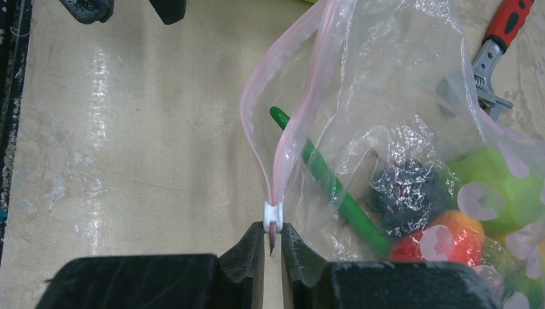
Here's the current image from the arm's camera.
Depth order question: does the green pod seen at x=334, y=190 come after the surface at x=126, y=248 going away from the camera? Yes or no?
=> yes
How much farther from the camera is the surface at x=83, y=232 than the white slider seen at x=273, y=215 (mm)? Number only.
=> 65
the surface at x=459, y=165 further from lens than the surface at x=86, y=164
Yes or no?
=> yes
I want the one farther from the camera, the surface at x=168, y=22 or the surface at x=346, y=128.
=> surface at x=346, y=128
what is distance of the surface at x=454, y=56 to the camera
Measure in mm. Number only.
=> 322
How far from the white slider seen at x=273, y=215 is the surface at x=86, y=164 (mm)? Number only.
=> 162
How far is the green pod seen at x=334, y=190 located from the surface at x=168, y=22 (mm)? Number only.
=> 179
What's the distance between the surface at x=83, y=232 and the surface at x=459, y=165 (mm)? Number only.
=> 312
